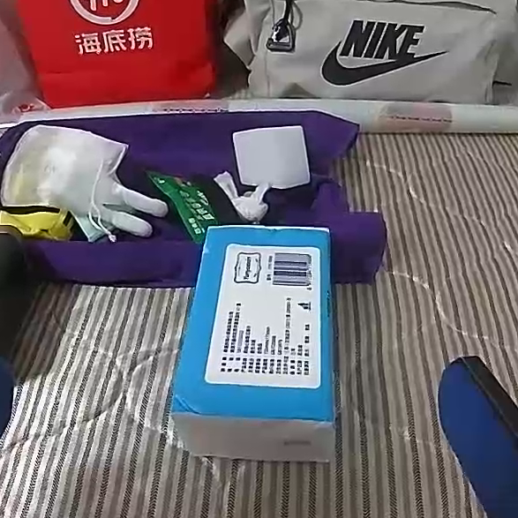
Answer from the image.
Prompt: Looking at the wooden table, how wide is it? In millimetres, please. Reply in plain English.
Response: I don't see any wooden table in this image.

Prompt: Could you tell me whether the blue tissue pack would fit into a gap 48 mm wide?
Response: Nope.

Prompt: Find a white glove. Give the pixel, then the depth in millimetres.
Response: (126, 208), 471 mm

